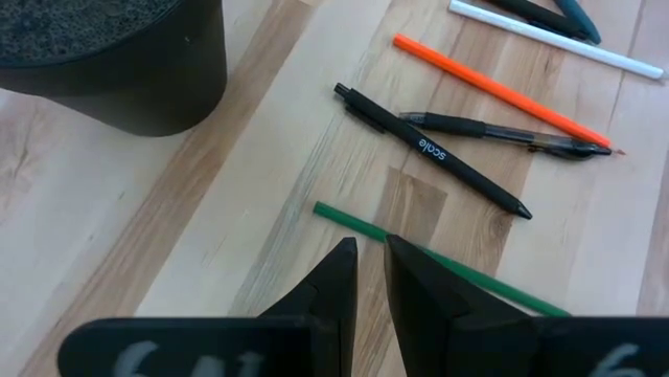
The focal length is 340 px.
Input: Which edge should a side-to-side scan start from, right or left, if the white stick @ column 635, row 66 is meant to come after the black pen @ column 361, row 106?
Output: Left
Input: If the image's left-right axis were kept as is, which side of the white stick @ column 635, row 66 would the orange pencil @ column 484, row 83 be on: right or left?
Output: Left
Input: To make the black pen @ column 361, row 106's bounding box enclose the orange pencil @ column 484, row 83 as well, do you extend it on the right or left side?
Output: Right
